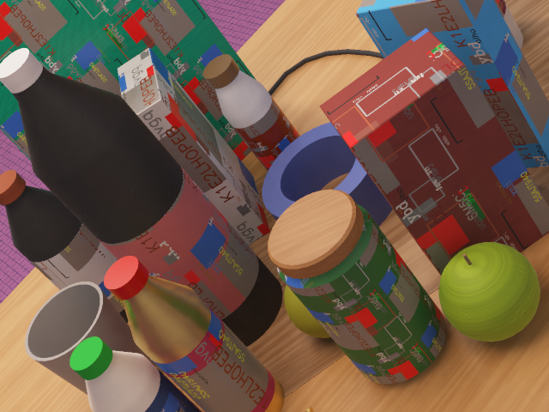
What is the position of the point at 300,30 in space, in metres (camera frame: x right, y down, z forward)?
(0.029, -0.193, 1.279)

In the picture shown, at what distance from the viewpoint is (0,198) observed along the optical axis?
3.324 feet

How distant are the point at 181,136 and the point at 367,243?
0.258 meters

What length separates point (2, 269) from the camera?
282.2cm

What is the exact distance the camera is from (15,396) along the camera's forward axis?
111.7cm

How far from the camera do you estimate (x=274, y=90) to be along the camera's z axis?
4.011ft

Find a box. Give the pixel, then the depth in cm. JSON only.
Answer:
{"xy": [438, 152], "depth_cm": 81.9}

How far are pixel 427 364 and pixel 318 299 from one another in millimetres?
111

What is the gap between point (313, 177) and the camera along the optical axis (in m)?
1.066

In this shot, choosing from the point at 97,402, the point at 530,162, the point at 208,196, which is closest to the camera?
the point at 97,402

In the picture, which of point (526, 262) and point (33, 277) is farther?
point (33, 277)

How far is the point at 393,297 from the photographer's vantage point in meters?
0.819

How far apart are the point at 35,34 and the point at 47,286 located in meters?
0.305

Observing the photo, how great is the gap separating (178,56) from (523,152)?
0.347m

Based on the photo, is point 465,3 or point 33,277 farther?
point 33,277

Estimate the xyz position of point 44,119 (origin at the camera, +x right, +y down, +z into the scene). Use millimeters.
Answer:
(-167, -63, 846)

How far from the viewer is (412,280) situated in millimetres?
842

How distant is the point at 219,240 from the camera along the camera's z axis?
940 mm
